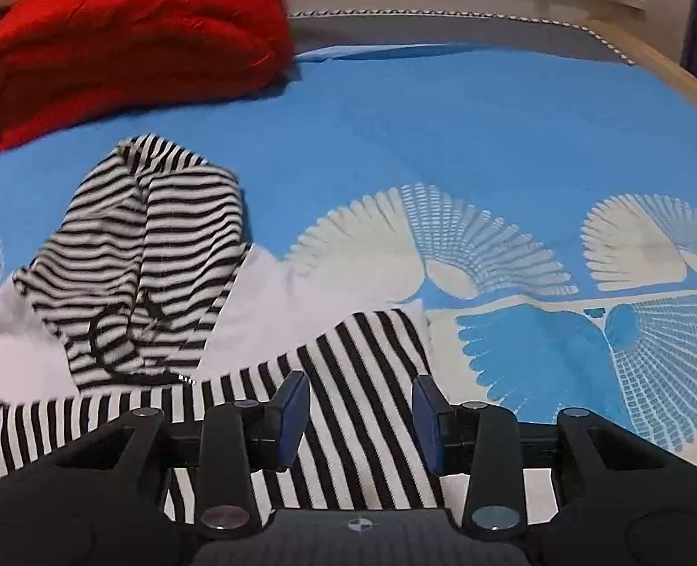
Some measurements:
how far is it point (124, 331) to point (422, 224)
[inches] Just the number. 11
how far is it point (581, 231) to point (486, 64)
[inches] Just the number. 18
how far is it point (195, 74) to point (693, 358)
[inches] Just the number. 29
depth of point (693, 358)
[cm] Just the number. 31
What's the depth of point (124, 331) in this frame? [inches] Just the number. 13
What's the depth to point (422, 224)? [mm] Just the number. 441
